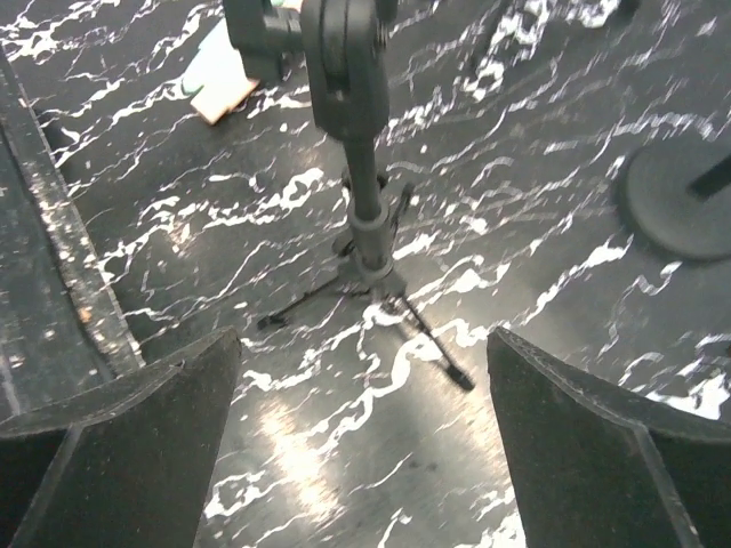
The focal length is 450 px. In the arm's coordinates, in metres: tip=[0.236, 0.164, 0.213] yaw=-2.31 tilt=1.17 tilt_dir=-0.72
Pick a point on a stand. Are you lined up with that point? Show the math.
Stand: at (676, 182)
Spot straight below the gripper: (375, 385)
Offset right in the image ≈ 0.236 m
Offset up in the image ≈ 0.150 m
Image right, in the arm's axes = (cos(yaw), sin(yaw)) = (cos(-2.31), sin(-2.31)) = (-0.674, -0.739)
Image up, in the arm's axes = (-sin(yaw), cos(yaw)) = (0.739, -0.674)
Move = offset right × image right + offset up × image up = 0.236 × (-0.674, -0.739) + 0.150 × (0.739, -0.674) = (-0.048, -0.276) m
Goal = tip + move = (0.236, 0.164) + (-0.048, -0.276) = (0.188, -0.112) m
Distance to move = √((-0.048)² + (-0.276)²) = 0.280 m
Lined up (within 0.02 m)? 0.280 ≥ 0.02, so no
